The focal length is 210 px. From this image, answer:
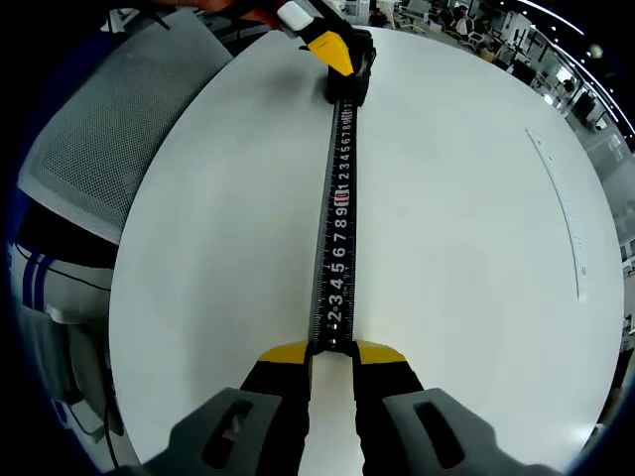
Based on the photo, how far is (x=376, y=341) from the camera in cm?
12.5

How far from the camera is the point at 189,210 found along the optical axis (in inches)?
6.40

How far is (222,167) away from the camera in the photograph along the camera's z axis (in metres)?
0.176

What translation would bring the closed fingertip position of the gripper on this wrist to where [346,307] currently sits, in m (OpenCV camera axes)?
(0.008, -0.025, -0.010)

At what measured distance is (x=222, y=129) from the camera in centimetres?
19.5

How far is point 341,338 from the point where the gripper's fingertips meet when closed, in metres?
0.018

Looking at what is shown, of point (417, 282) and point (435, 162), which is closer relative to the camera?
point (417, 282)

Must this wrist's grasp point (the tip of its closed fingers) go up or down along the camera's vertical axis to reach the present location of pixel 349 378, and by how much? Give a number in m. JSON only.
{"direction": "down", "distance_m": 0.026}

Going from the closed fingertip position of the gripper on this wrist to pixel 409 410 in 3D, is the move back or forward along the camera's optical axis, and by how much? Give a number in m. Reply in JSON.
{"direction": "back", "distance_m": 0.077}

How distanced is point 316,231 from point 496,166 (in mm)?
217

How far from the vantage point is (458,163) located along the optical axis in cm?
16.9

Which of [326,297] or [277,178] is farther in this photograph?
[277,178]

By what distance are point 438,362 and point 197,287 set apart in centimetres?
18.8

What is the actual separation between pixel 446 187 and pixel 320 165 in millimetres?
112

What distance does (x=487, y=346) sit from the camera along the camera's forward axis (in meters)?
0.116

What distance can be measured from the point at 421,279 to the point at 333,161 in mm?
111

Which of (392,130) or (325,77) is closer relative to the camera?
(392,130)

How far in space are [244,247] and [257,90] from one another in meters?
0.223

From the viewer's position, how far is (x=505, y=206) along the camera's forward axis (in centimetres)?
15.3

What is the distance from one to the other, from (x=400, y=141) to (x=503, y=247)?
0.459ft

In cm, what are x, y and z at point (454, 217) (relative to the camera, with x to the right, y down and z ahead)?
(10.7, -2.1, 15.0)

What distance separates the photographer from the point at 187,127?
0.207 metres

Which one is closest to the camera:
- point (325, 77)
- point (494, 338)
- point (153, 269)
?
point (494, 338)

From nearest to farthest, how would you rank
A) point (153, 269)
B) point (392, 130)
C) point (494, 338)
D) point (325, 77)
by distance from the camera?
point (494, 338) → point (153, 269) → point (392, 130) → point (325, 77)

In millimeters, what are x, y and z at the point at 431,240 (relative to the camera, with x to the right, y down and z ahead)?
(80, -2, 145)

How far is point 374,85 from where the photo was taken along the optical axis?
21.2cm

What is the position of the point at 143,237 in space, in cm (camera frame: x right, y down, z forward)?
(-18.7, -0.6, 15.7)
